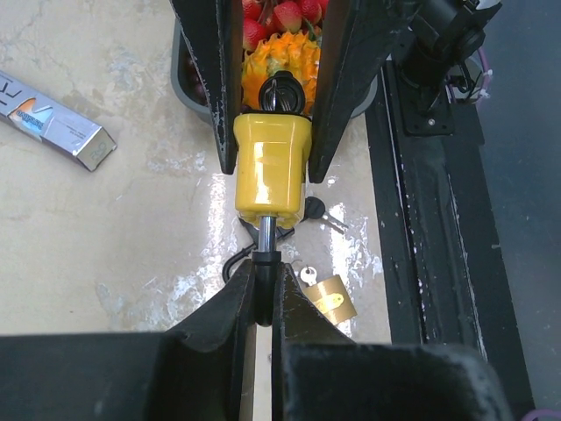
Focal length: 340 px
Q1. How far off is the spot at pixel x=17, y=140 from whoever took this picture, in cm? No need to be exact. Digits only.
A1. 43

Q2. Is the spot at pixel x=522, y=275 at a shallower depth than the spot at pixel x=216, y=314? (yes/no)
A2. no

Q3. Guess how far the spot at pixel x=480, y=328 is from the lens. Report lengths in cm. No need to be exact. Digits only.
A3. 39

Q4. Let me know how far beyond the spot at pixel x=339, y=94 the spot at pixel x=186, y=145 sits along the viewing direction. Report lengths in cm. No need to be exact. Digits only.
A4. 34

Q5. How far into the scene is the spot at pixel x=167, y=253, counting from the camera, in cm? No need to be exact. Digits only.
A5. 40

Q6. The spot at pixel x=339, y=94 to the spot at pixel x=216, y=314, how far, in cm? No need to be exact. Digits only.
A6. 8

